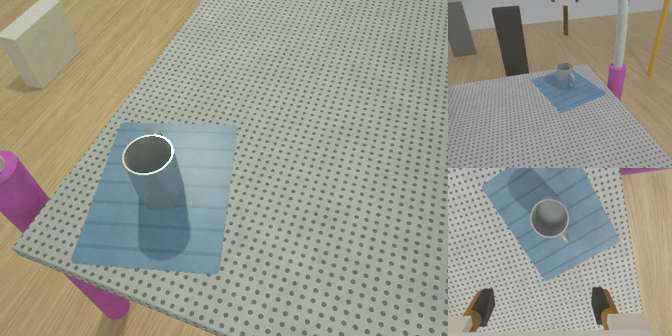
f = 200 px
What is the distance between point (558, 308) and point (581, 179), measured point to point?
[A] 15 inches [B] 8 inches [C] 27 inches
A
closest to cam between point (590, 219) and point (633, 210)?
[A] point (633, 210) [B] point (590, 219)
B
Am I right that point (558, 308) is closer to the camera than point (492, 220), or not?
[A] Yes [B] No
B
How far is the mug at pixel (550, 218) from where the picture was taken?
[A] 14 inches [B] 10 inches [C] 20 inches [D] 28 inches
C
